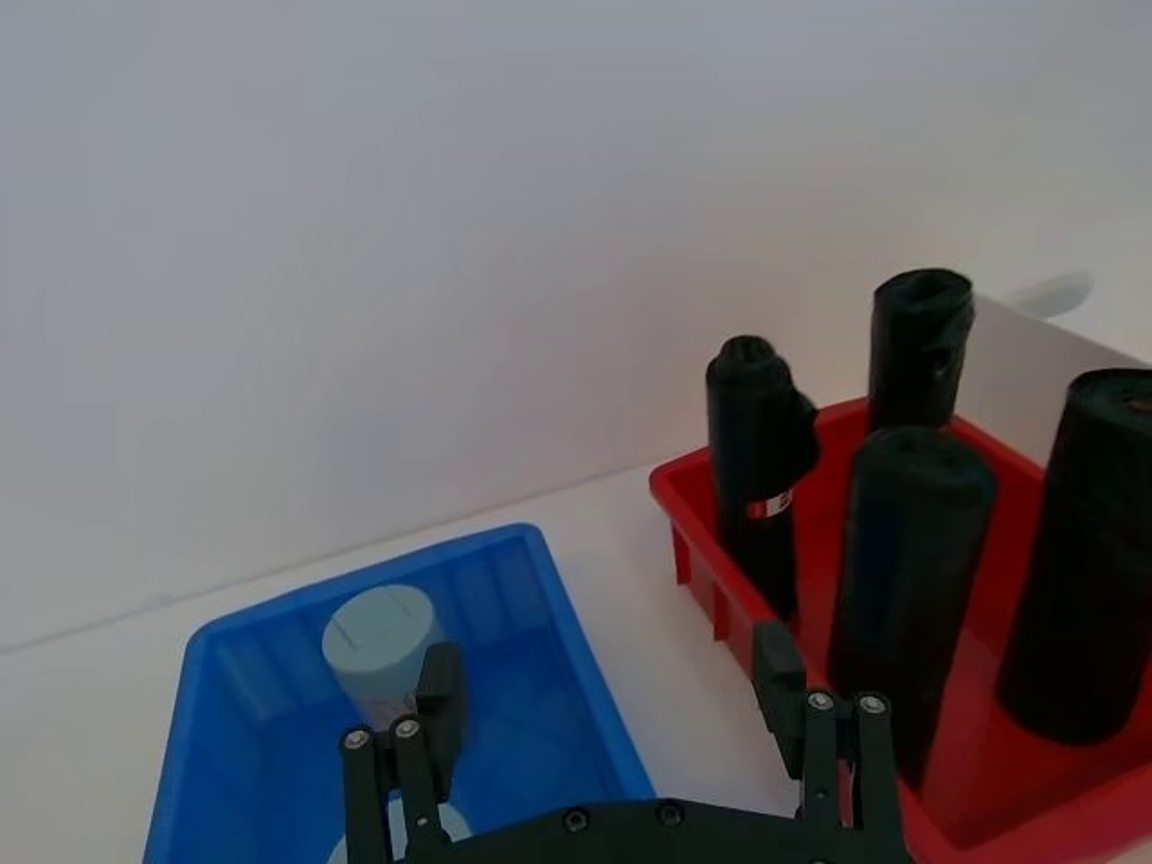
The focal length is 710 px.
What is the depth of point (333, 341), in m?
0.409
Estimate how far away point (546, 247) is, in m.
0.421
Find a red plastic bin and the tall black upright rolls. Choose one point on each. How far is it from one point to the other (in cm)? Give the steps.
Red plastic bin: pixel (693, 539), depth ≈ 34.8 cm
Tall black upright rolls: pixel (756, 423), depth ≈ 30.1 cm
Offset in the image plane ≈ 6.0 cm
Depth offset = 34.8 - 30.1 = 4.7 cm
Distance = √(offset in the image plane² + depth offset²) = √(6.0² + 4.7²) = 7.6 cm
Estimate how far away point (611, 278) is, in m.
0.443
